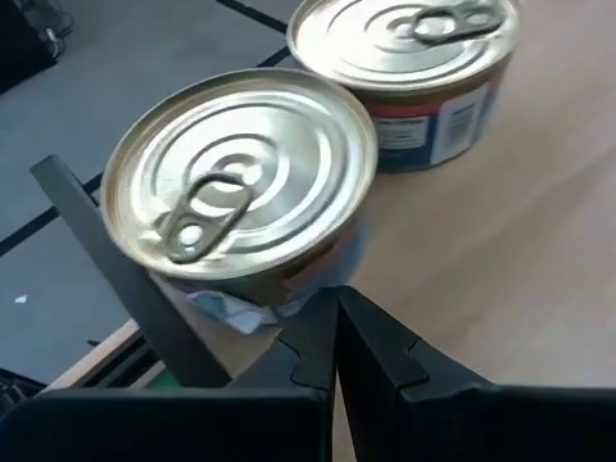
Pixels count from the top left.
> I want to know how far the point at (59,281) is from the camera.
141.7 centimeters
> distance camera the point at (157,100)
191.2 centimeters
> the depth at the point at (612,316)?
12.4 centimeters
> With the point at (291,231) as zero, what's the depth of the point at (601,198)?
3.9 centimeters
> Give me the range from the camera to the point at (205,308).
11.8 centimeters
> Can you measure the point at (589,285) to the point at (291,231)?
9.6 centimeters
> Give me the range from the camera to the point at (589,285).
13.0 centimeters
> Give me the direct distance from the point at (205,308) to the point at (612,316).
12.0 centimeters
